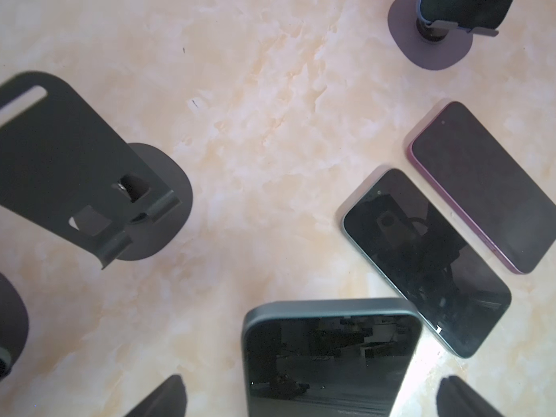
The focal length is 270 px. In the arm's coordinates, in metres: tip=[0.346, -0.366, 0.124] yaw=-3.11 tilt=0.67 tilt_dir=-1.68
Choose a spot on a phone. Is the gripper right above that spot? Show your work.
Phone: at (324, 380)
Going straight down, the gripper lands at: (305, 379)
Offset right in the picture ≈ 0.009 m
Offset up in the picture ≈ -0.002 m
Picture right, in the arm's axes = (cos(yaw), sin(yaw)) = (cos(-3.11), sin(-3.11)) = (-1.000, -0.032)
Picture up, in the arm's axes = (-sin(yaw), cos(yaw)) = (0.032, -1.000)
Move = offset right * picture right + offset up * picture up = 0.009 * (-1.000, -0.032) + (-0.002) * (0.032, -1.000) = (-0.009, 0.002) m
Target = tip + move = (0.346, -0.366) + (-0.009, 0.002) = (0.337, -0.364) m
Distance to move = sqrt((-0.009)^2 + 0.002^2) = 0.009 m
Lined up (within 0.02 m)? 0.009 < 0.02, so yes
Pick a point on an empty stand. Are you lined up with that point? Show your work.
Empty stand: at (42, 165)
Going straight down, the gripper lands at: (305, 379)
Offset right in the picture ≈ -0.119 m
Offset up in the picture ≈ 0.088 m
Picture right, in the arm's axes = (cos(yaw), sin(yaw)) = (cos(-3.11), sin(-3.11)) = (-1.000, -0.032)
Picture up, in the arm's axes = (-sin(yaw), cos(yaw)) = (0.032, -1.000)
Move = offset right * picture right + offset up * picture up = -0.119 * (-1.000, -0.032) + 0.088 * (0.032, -1.000) = (0.122, -0.084) m
Target = tip + move = (0.346, -0.366) + (0.122, -0.084) = (0.468, -0.450) m
Distance to move = sqrt(0.122^2 + (-0.084)^2) = 0.148 m
Lined up (within 0.02 m)? 0.148 >= 0.02, so no
